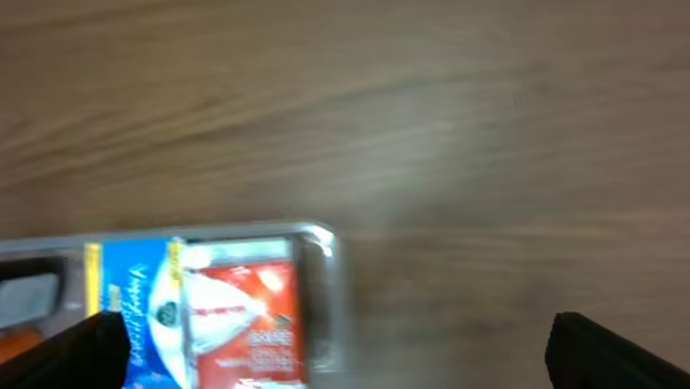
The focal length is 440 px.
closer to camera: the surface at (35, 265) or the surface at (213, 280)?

the surface at (213, 280)

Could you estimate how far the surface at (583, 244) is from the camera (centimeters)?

33.2 cm

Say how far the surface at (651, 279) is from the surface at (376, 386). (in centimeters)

21.7 cm

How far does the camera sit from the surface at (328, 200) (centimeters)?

35.4 cm

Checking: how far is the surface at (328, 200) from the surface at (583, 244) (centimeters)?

19.4 cm

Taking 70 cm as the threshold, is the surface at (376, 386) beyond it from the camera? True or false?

false

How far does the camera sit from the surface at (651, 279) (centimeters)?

32.6 cm

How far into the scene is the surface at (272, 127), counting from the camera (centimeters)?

36.1 cm

